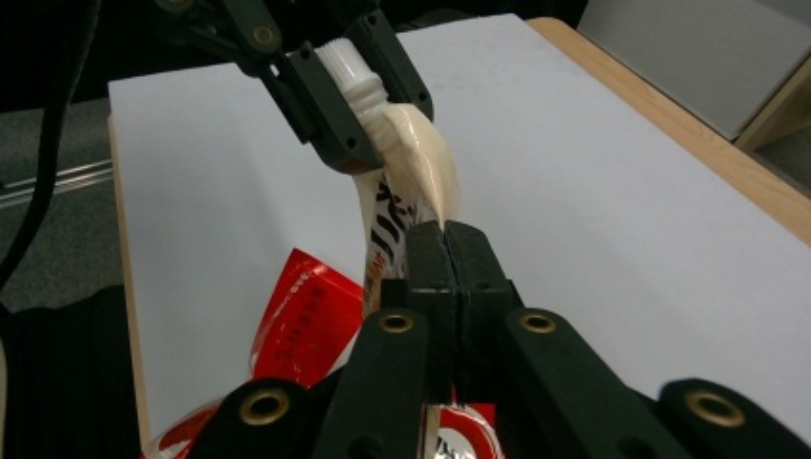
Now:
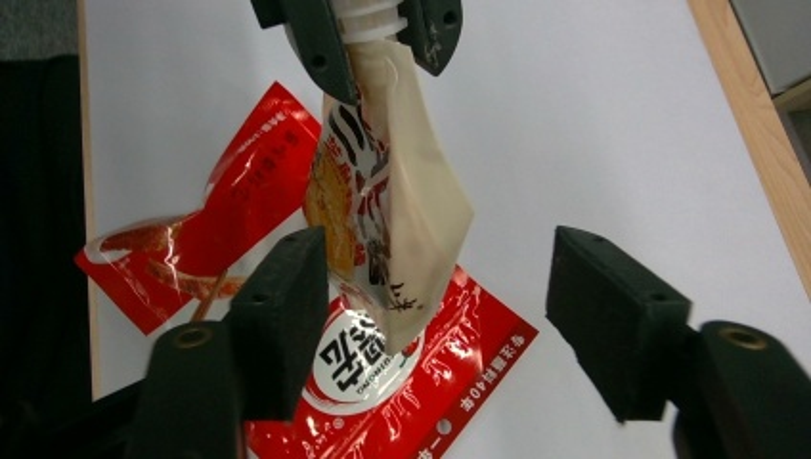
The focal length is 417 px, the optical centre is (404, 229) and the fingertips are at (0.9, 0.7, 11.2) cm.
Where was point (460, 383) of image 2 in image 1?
out of view
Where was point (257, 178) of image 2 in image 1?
[295, 336]
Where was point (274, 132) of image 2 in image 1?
[302, 291]
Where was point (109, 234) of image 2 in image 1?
[165, 431]
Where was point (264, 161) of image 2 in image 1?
[299, 319]
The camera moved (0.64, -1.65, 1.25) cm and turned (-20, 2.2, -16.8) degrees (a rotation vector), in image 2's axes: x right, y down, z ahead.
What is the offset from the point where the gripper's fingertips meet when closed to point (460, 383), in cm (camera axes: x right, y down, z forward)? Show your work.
In image 1: out of view, so can't triangulate
Depth by eye ≈ 24.5 cm
Right of the camera = (x - centre x) · depth / focal length = (460 - 404) · 24.5 / 417 = 3.3 cm
Down from the camera = (y - centre y) · depth / focal length = (383 - 229) · 24.5 / 417 = 9.0 cm
From the fingertips = (right, down, depth) - fingertips = (3.3, 9.0, 24.5) - (0.9, 0.7, 11.2) = (2.4, 8.3, 13.3) cm
Between the fingers? no
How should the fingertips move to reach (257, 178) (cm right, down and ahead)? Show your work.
In image 1: (295, 336)
Lens distortion: small
Corrected for the turn = (295, 336) rotated by (20, -2.2, 16.8) degrees = (274, 152)
Parallax in y = 152 - 178 = -26 px
Pixels from centre = 152 - 229 = -77 px
Depth = (focal length · move down - pixels from centre · move ahead) / parallax = (417 · (-1.65) - (-77) · 1.25) / (-26) = (-688.05 - (-96.25)) / (-26) = -591.8 / (-26) = 22.8 cm
Right of the camera = (x - centre x) · depth / focal length = (257 - 404) · 22.8 / 417 = -8.0 cm
Down from the camera = (y - centre y) · depth / focal length = (178 - 229) · 22.8 / 417 = -2.8 cm
From the fingertips = (right, down, depth) - fingertips = (-8.0, -2.8, 22.8) - (0.9, 0.7, 11.2) = (-8.9, -3.5, 11.6) cm
Between the fingers? no
